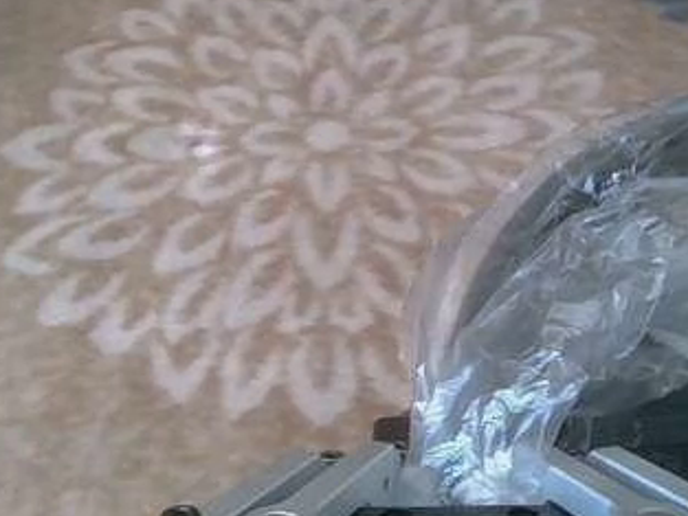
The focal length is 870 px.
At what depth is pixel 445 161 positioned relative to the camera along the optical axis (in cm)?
61.1

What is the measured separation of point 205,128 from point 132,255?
119 mm

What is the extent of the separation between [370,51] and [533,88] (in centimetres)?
13.1

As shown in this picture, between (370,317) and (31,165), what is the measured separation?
0.892 ft

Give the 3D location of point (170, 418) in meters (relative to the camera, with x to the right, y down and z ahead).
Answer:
(-0.099, 0.092, 0.506)

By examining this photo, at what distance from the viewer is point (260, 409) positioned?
1.664 feet

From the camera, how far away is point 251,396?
20.16 inches

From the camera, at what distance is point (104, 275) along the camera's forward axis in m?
0.567

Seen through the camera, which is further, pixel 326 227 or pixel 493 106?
pixel 493 106

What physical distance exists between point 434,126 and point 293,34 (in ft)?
0.491

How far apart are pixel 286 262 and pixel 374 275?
0.190 feet

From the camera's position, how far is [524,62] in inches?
26.20

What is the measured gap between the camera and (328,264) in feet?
1.849

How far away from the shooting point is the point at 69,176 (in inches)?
24.29

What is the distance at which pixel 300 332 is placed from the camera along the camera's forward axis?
535mm

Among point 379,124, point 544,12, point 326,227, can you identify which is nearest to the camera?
point 326,227

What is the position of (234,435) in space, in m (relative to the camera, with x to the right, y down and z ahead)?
(-0.061, 0.101, 0.499)

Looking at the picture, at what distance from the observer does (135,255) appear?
575 millimetres

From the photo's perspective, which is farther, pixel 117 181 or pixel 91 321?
pixel 117 181

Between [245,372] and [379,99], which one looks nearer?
[245,372]

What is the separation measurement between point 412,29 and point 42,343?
36.9cm

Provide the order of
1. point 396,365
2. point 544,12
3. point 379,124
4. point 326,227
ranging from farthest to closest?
point 544,12 → point 379,124 → point 326,227 → point 396,365

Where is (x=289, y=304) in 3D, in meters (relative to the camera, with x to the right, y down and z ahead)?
(-0.033, 0.028, 0.548)
